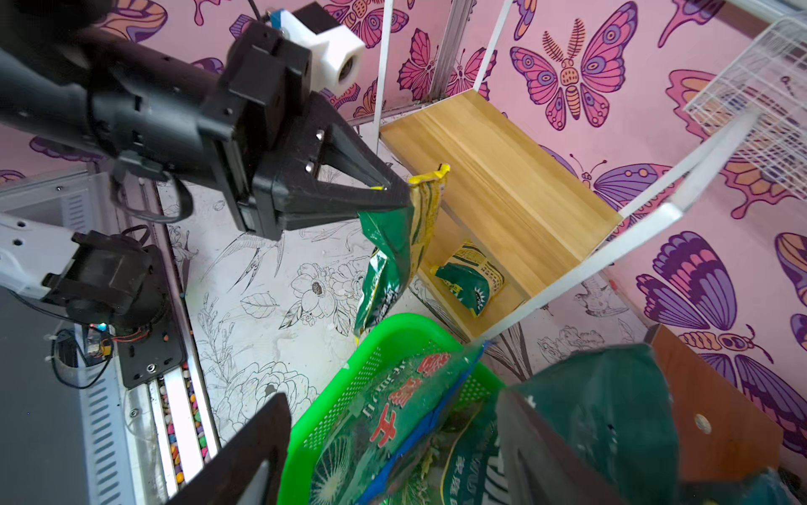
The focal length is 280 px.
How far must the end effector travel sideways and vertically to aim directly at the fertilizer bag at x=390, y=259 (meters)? 0.005 m left and 0.000 m up.
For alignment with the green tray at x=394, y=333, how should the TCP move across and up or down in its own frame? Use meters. 0.006 m left and 0.175 m down.
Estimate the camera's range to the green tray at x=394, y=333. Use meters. 0.377 m.
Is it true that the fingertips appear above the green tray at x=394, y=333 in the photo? No.
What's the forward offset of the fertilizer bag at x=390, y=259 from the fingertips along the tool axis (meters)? 0.098 m.
